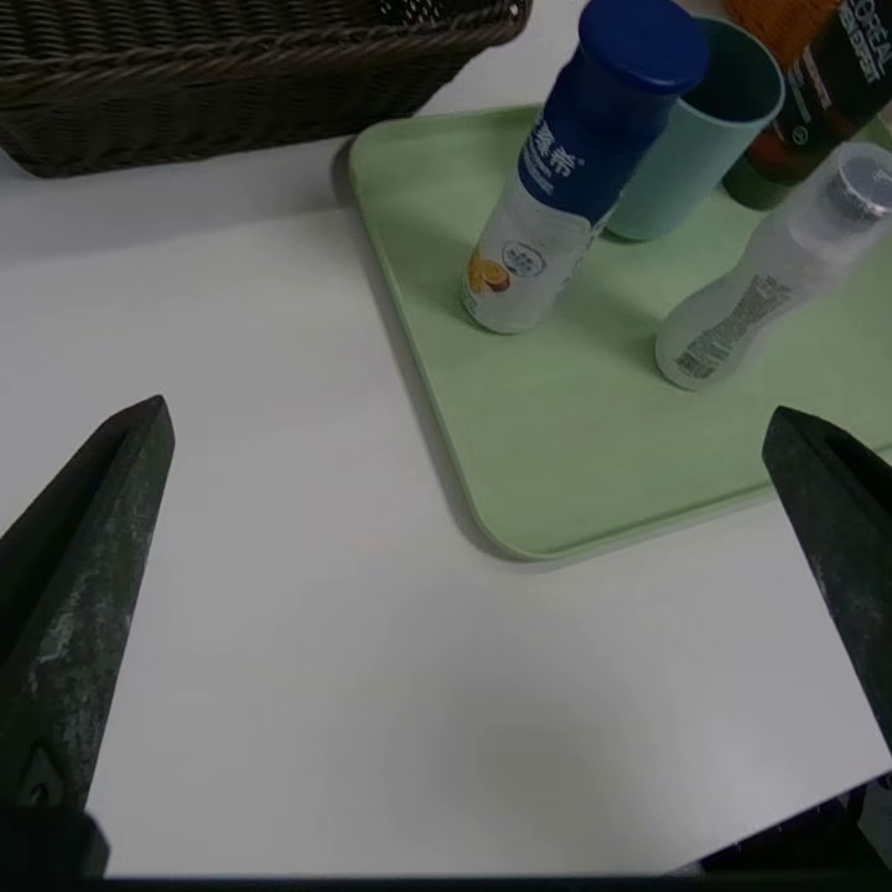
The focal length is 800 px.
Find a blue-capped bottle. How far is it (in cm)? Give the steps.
Location: (566, 186)
Endpoints: (524, 140), (629, 187)
Apparent span = sqrt((629 - 524)**2 + (187 - 140)**2) = 115 px
True span ~ 4.7 cm
Distance from the camera = focal length * true span / apparent span = 800 * 4.7 / 115 = 32.7 cm
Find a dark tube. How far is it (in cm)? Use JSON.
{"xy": [834, 86], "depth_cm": 43.1}
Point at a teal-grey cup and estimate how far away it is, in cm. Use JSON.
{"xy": [703, 138], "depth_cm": 38.8}
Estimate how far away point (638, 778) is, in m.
0.36
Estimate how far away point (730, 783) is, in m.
0.36
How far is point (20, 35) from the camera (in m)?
0.44
